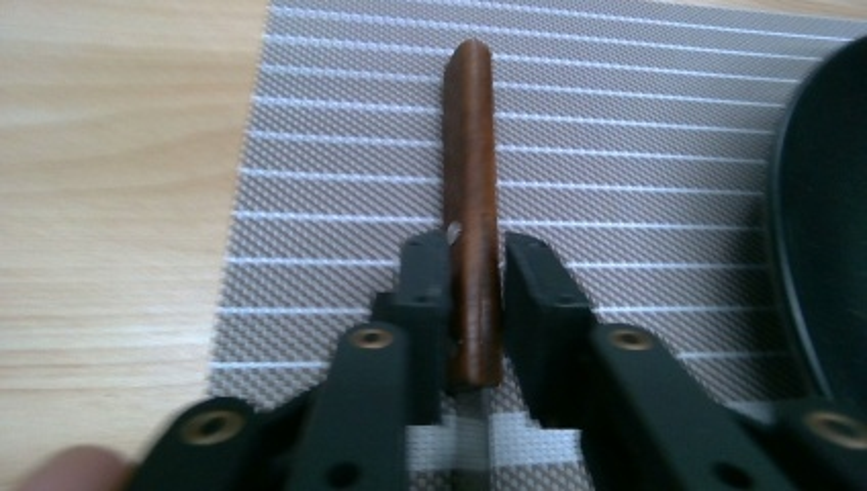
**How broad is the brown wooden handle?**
about 0.012 meters

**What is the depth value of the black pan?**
about 0.127 meters

